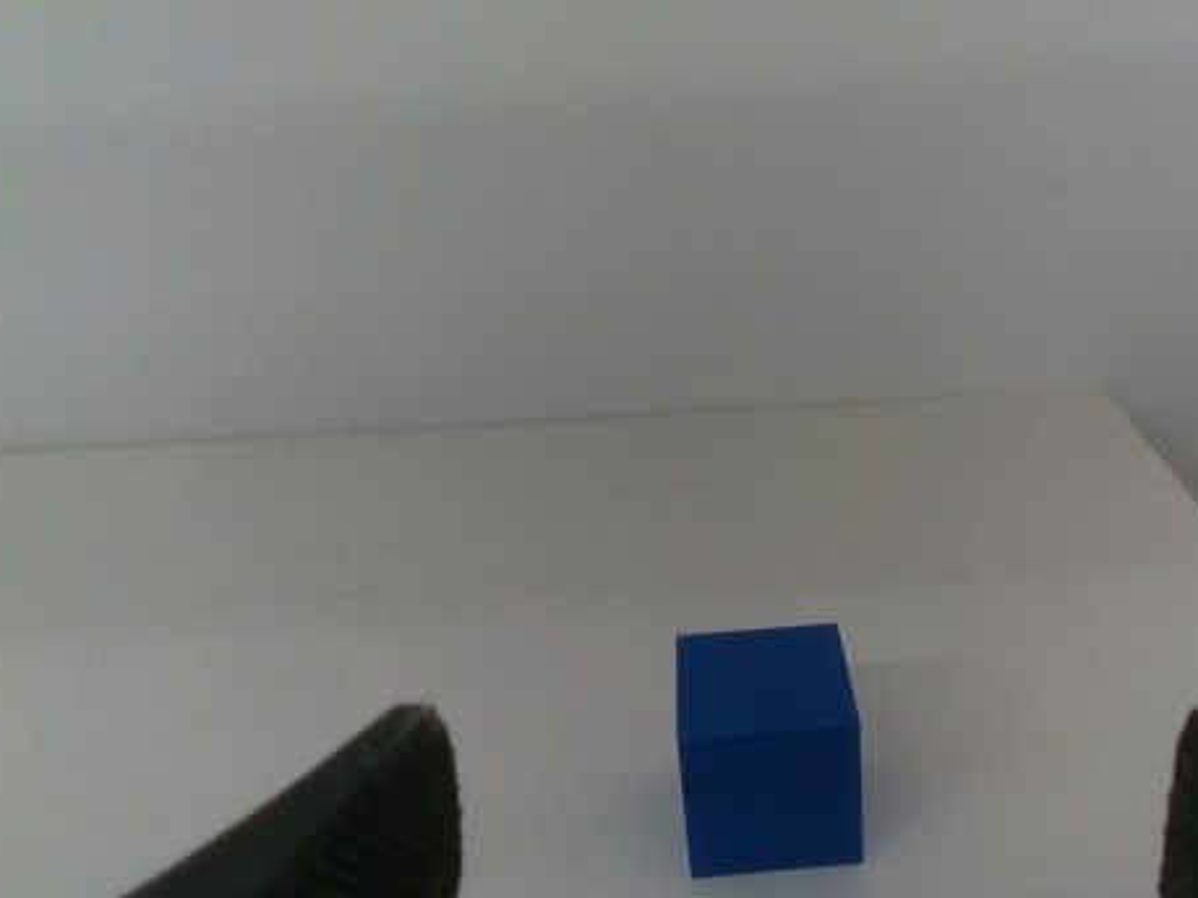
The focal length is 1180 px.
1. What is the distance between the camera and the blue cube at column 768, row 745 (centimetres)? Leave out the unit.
31.4
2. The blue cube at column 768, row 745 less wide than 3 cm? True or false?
false
